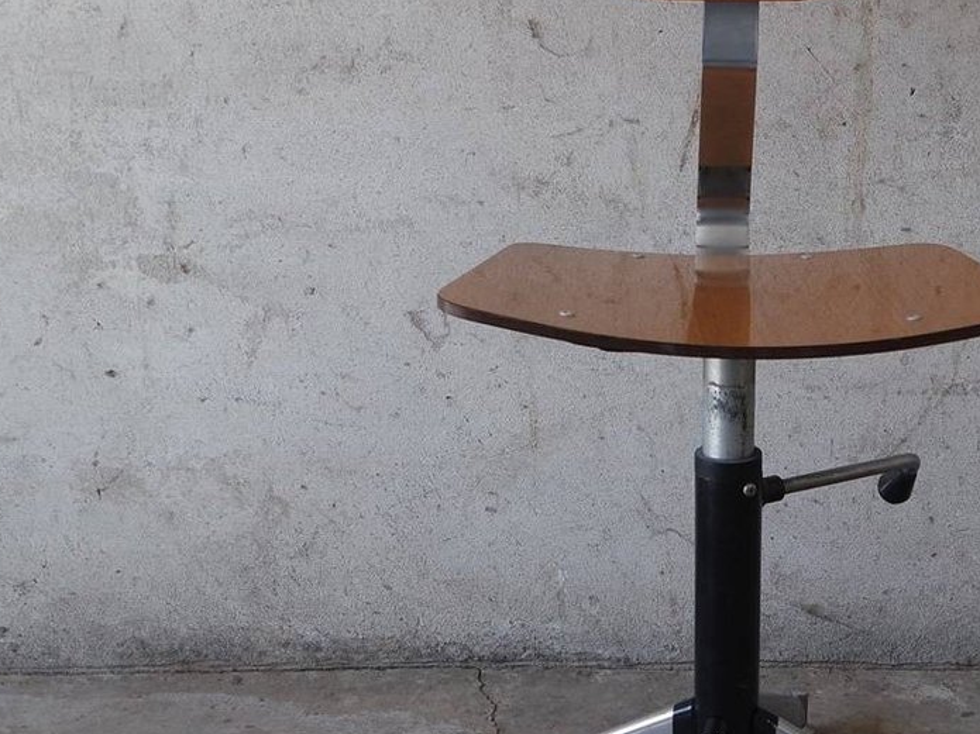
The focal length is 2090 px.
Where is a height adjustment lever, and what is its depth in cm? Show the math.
Location: (817, 478)
Opposite edges: (746, 489), (918, 471)
Span in the image = sqrt((918 - 746)^2 + (489 - 471)^2) = 173 px
Actual span: about 11.2 cm
Distance from the camera = focal length * actual span / span in the image = 2090 * 11.2 / 173 = 135.3 cm
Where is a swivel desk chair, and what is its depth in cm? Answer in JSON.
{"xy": [729, 306], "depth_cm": 126.4}
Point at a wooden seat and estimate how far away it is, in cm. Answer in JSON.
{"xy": [745, 299], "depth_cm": 128.5}
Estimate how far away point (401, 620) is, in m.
1.796
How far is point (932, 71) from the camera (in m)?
1.666
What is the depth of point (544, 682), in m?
1.774
